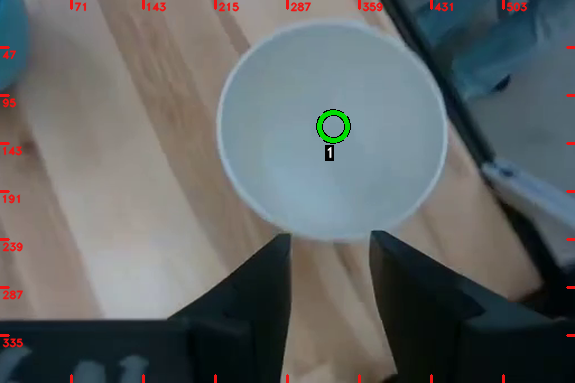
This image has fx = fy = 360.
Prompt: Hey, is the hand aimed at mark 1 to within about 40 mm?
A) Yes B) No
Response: A)

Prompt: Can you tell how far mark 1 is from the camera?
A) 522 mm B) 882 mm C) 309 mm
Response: C)

